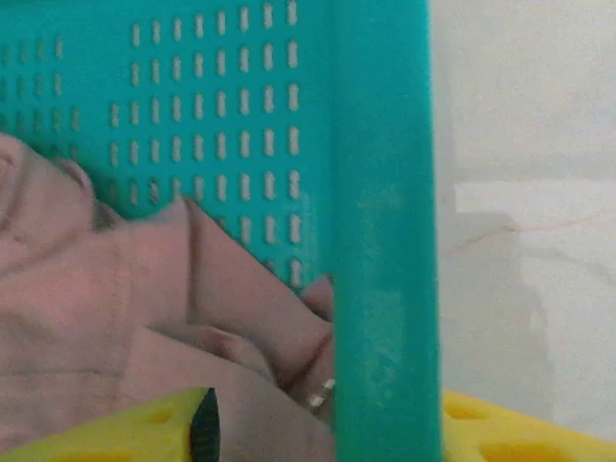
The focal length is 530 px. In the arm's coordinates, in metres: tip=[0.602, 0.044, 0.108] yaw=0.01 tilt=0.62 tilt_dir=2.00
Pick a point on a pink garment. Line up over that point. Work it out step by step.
Pink garment: pixel (6, 299)
Spot straight below the gripper: (377, 352)
Gap right in the picture: about -0.107 m
Gap up in the picture: about 0.018 m
Picture right, in the arm's axes = (cos(yaw), sin(yaw)) = (cos(0.01), sin(0.01)) = (1.000, 0.010)
Picture up, in the arm's axes = (-sin(yaw), cos(yaw)) = (-0.010, 1.000)
Move = gap right * picture right + gap up * picture up = -0.107 * (1.000, 0.010) + 0.018 * (-0.010, 1.000) = (-0.107, 0.017) m
New position = tip + move = (0.602, 0.044) + (-0.107, 0.017) = (0.495, 0.061) m
Distance to move = sqrt((-0.107)^2 + 0.017^2) = 0.108 m
Lined up already (within 0.02 m)? 0.108 >= 0.02, so no
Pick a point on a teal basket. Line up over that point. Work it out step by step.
Teal basket: pixel (380, 164)
Spot straight below the gripper: (377, 352)
Gap right in the picture: about 0.018 m
Gap up in the picture: about 0.038 m
Picture right, in the arm's axes = (cos(yaw), sin(yaw)) = (cos(0.01), sin(0.01)) = (1.000, 0.010)
Picture up, in the arm's axes = (-sin(yaw), cos(yaw)) = (-0.010, 1.000)
Move = gap right * picture right + gap up * picture up = 0.018 * (1.000, 0.010) + 0.038 * (-0.010, 1.000) = (0.018, 0.038) m
New position = tip + move = (0.602, 0.044) + (0.018, 0.038) = (0.620, 0.082) m
Distance to move = sqrt(0.018^2 + 0.038^2) = 0.042 m
Lined up already (within 0.02 m)? 0.042 >= 0.02, so no
